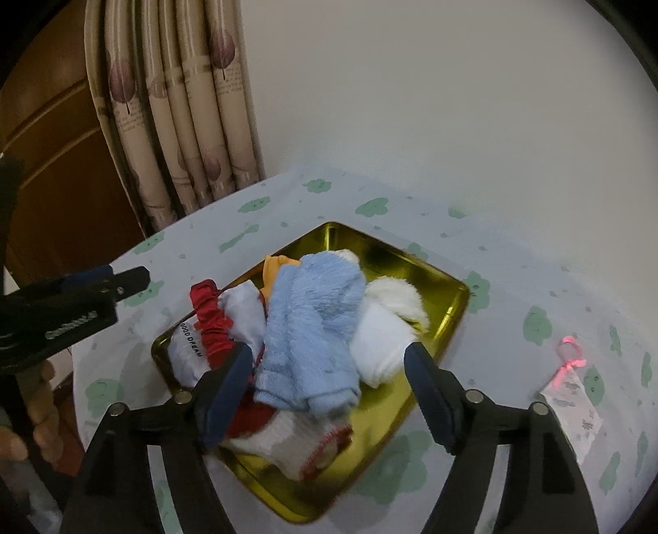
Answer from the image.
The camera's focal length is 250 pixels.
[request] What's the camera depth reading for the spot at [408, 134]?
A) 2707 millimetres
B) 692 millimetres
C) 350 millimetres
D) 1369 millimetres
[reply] C)
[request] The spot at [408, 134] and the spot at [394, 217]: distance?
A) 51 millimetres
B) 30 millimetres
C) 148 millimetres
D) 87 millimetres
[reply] C)
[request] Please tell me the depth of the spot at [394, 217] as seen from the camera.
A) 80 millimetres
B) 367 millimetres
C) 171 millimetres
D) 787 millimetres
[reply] B)
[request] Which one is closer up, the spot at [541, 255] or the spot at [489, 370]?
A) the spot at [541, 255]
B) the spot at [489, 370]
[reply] B)
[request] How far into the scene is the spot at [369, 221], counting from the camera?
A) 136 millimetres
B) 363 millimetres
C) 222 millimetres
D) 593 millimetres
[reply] B)
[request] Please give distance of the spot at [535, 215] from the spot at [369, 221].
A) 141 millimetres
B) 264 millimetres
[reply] B)
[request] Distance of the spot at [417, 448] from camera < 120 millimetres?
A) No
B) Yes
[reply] A)
